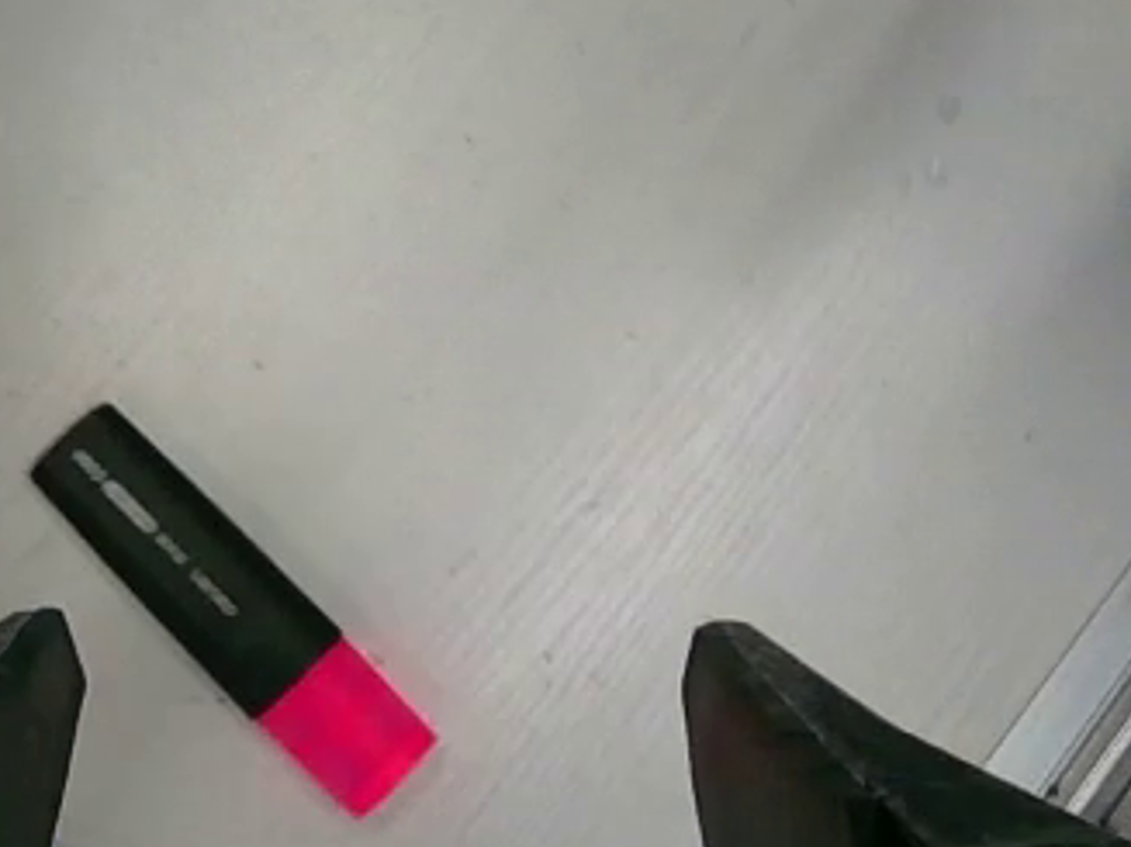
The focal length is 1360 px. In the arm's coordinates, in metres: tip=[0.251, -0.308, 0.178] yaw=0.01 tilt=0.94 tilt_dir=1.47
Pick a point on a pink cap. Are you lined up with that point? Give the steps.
Pink cap: pixel (351, 731)
Where the gripper would land, going straight down: (305, 602)
Error right in the picture ≈ 0.010 m
Error up in the picture ≈ -0.027 m
Picture right, in the arm's axes = (cos(yaw), sin(yaw)) = (cos(0.01), sin(0.01)) = (1.000, 0.010)
Picture up, in the arm's axes = (-sin(yaw), cos(yaw)) = (-0.010, 1.000)
Move = error right × picture right + error up × picture up = 0.010 × (1.000, 0.010) + (-0.027) × (-0.010, 1.000) = (0.010, -0.027) m
Target = tip + move = (0.251, -0.308) + (0.010, -0.027) = (0.261, -0.335) m
Distance to move = √(0.010² + (-0.027)²) = 0.029 m
Lined up (within 0.02 m)? 0.029 ≥ 0.02, so no
